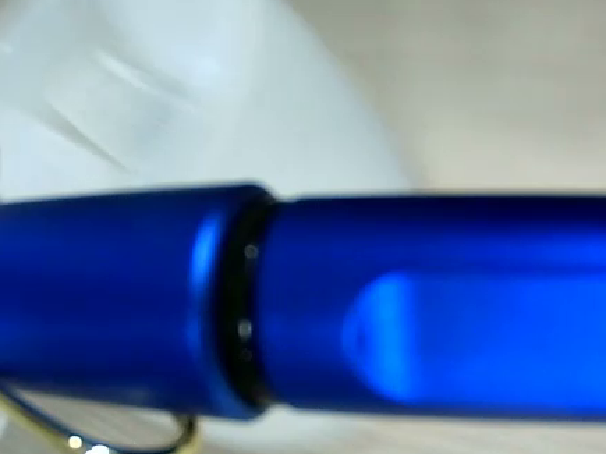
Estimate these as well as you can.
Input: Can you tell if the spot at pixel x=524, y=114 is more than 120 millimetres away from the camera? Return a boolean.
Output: true
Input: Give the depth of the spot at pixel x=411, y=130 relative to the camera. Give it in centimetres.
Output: 20.4
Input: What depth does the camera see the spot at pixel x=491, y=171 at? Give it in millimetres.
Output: 188
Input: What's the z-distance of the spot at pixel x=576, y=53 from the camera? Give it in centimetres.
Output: 19.4
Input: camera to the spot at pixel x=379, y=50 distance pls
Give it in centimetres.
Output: 22.4
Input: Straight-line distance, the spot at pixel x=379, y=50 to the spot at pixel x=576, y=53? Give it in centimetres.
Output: 5.6
